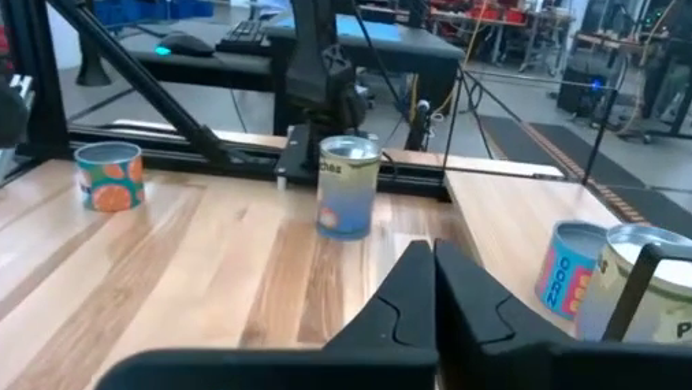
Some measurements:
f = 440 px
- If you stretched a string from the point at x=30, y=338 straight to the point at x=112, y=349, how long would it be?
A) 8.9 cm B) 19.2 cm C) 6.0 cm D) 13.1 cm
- C)
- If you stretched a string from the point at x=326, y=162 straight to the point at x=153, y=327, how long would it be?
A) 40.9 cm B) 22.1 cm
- B)
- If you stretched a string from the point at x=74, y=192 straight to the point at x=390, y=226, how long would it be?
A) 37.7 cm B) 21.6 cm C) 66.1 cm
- A)
